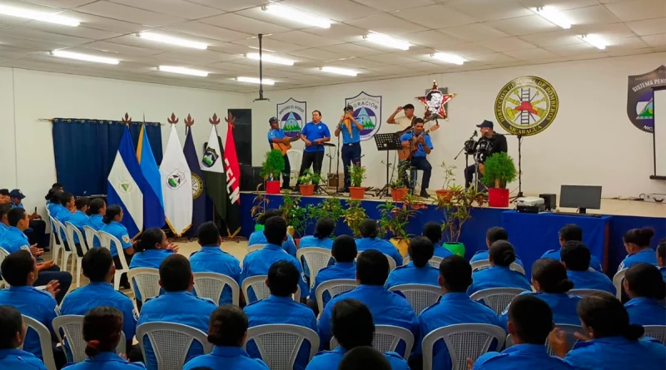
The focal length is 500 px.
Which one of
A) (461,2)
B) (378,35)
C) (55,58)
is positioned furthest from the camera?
(55,58)

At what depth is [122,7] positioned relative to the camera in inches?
212

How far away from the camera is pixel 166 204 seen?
8.76m

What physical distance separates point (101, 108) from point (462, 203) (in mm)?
7397

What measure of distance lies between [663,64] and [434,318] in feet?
26.2

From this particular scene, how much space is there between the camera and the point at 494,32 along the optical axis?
6.83 metres

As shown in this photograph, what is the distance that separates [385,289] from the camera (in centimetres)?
281

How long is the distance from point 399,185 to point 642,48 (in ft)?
14.9

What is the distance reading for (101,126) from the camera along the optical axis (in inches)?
392

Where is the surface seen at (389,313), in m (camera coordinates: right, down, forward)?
(0.30, 0.68, 2.67)

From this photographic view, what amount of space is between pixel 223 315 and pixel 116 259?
166 inches

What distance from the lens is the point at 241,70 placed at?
970 cm

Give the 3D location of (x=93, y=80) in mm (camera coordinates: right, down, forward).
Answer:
(-4768, -2090, 9984)

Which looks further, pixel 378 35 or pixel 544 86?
pixel 544 86

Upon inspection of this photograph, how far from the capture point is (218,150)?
915 cm

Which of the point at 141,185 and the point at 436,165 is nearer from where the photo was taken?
the point at 141,185

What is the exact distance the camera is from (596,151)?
9047 mm

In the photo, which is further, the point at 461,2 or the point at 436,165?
the point at 436,165

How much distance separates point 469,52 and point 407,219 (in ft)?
10.2

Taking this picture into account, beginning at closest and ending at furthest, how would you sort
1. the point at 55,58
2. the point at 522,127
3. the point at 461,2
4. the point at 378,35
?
the point at 461,2 < the point at 378,35 < the point at 55,58 < the point at 522,127

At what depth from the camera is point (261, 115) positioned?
43.3 feet

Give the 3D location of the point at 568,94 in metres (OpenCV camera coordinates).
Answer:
(4.31, -1.66, 9.18)

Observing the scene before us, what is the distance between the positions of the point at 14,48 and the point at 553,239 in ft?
26.2
